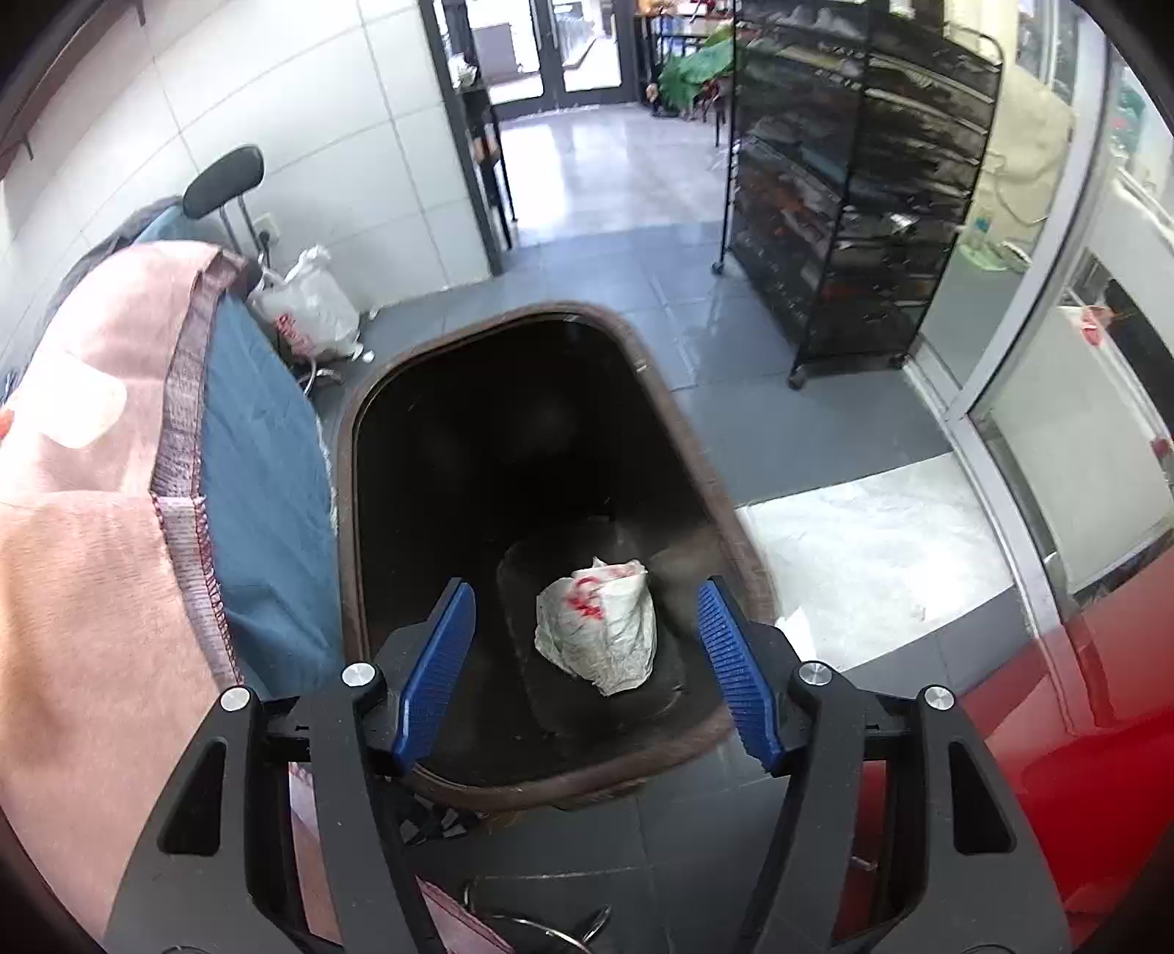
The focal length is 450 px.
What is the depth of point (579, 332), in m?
0.31
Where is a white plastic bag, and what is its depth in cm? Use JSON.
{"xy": [596, 617], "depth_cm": 45.7}
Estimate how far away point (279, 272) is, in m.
1.04
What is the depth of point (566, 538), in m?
0.54
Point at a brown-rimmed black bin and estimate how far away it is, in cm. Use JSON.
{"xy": [527, 445], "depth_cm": 41.1}
